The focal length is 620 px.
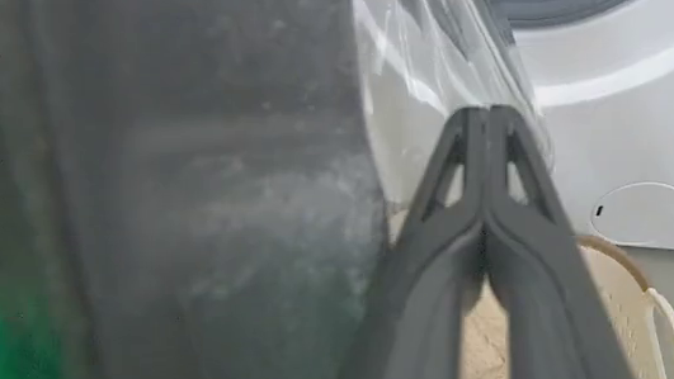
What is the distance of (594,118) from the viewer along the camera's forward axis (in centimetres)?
56.8

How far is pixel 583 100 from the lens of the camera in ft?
1.820

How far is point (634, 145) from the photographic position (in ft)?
1.912

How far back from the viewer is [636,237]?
0.686 m

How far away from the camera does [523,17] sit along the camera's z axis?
522 mm

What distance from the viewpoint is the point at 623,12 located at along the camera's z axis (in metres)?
0.496

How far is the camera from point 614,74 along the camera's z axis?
538mm

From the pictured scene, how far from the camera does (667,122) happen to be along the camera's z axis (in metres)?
0.552
